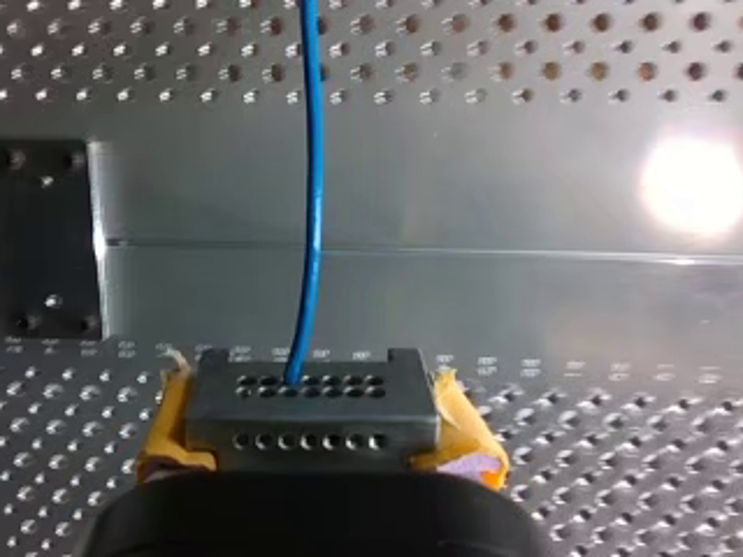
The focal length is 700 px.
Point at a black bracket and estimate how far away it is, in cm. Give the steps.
Position in the image: (42, 214)
Edges: (38, 140), (52, 337)
Apparent size = sqrt((52 - 38)^2 + (337 - 140)^2) = 197 px
Physical size ≈ 9.7 cm
Distance = focal length * physical size / apparent size = 700 * 9.7 / 197 = 34.5 cm
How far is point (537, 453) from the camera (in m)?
0.34
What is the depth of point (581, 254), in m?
0.32
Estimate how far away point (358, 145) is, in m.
0.32
